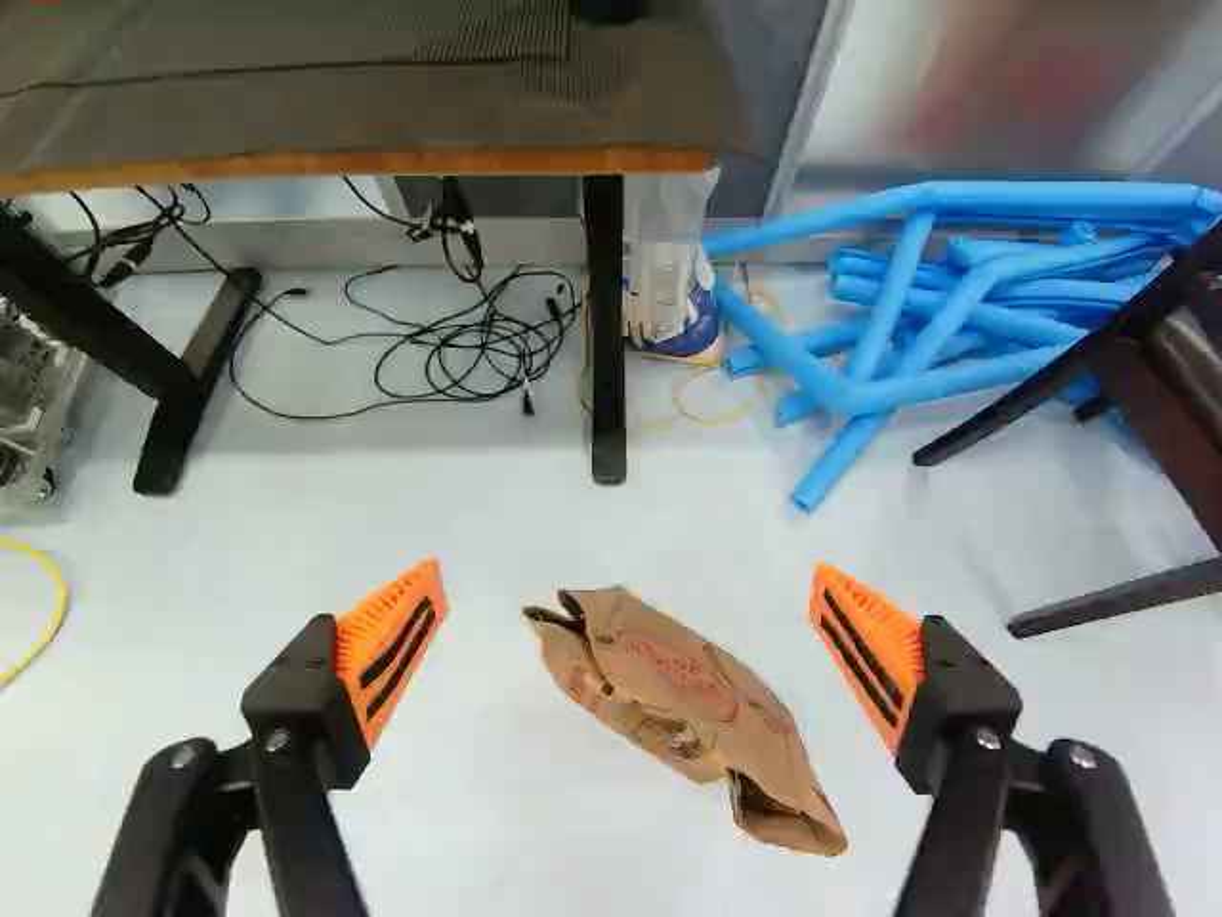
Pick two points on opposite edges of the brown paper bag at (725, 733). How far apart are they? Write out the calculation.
True size ≈ 33.3 cm
Endpoints: (570, 615), (836, 817)
Apparent size = sqrt((836 - 570)^2 + (817 - 615)^2) = 334 px
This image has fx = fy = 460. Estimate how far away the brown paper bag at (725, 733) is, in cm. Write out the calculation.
Depth = focal length * true size / apparent size = 460 * 33.3 / 334 = 45.9 cm
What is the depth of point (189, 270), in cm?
110.9
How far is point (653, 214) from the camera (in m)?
0.786
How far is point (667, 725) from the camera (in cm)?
50.0
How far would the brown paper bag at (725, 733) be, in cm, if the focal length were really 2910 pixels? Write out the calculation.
Depth = focal length * true size / apparent size = 2910 * 33.3 / 334 = 290.1 cm
